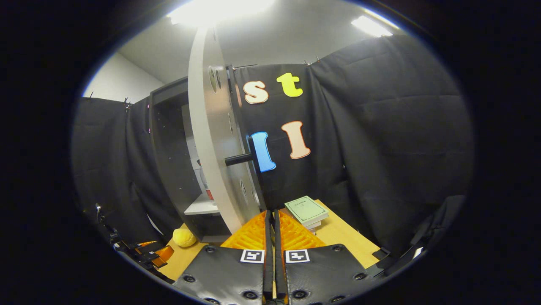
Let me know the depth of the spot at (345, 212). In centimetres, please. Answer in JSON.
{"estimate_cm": 93.6}
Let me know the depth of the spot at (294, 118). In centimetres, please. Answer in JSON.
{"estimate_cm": 96.5}
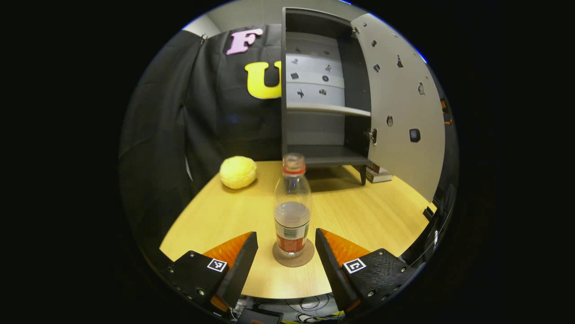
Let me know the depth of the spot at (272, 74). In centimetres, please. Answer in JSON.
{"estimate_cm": 69.7}
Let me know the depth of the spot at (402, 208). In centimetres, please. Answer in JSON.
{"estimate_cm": 37.3}
